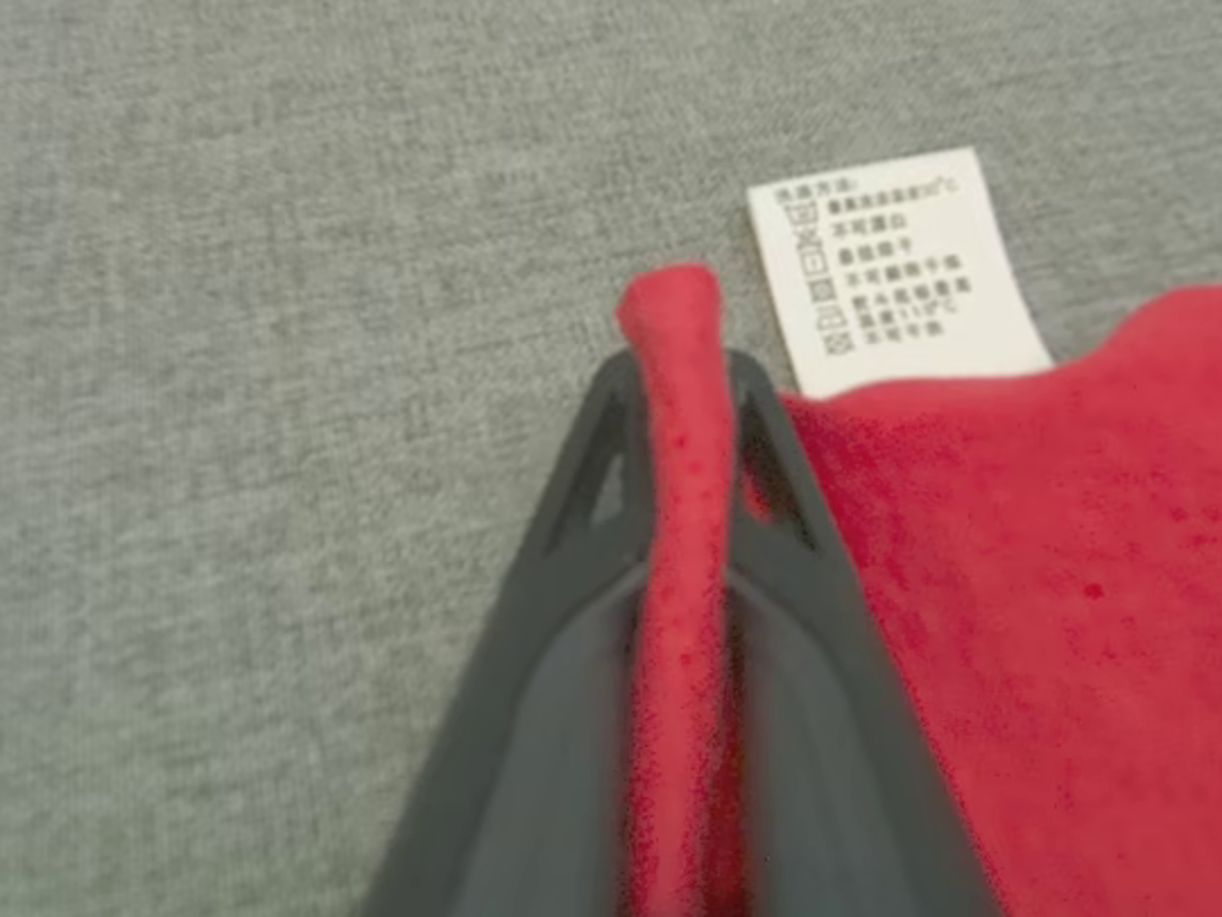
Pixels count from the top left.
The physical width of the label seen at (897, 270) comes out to 0.026 metres.
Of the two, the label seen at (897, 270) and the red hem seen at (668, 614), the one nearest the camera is the red hem.
